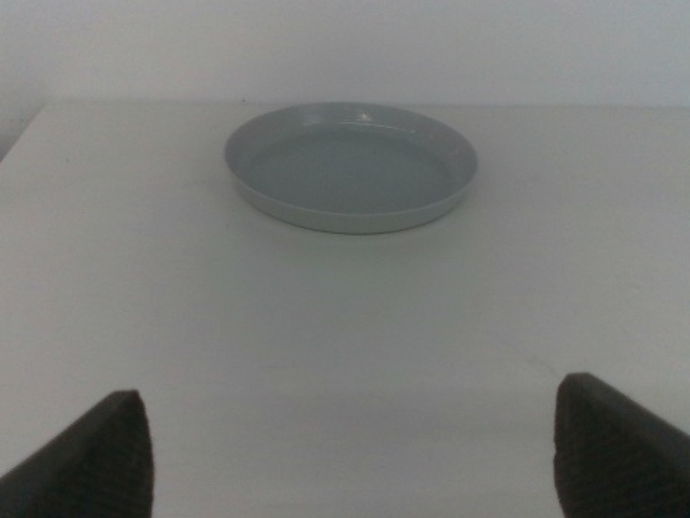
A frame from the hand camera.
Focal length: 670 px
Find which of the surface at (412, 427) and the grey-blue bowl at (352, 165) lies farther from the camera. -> the grey-blue bowl at (352, 165)
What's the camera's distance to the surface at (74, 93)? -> 61.2 centimeters
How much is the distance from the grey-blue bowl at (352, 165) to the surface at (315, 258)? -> 13.2 centimeters
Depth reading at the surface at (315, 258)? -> 41.9 centimeters
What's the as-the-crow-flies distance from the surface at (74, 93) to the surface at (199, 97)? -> 11.3 centimeters
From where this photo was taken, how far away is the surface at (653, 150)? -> 57.6 centimeters
